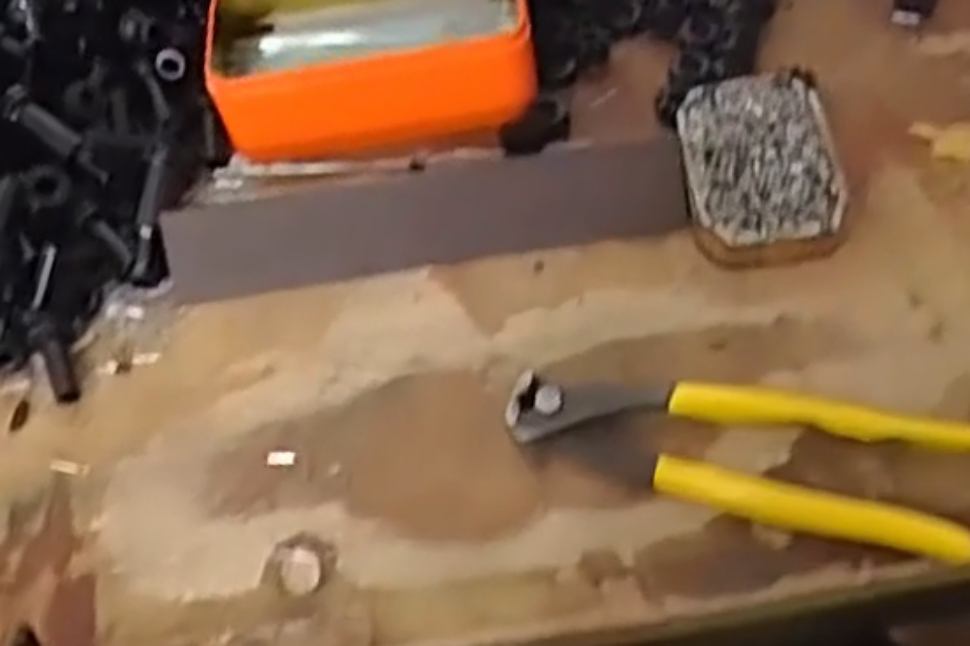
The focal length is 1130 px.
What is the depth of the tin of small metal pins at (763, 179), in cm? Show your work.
Endpoints: (746, 75), (778, 264)
Actual size ≈ 8.0 cm
Size in the image = √((778 − 746)² + (264 − 75)²) = 192 px
Distance = focal length × actual size ÷ size in the image = 1130 × 8.0 ÷ 192 = 47.1 cm
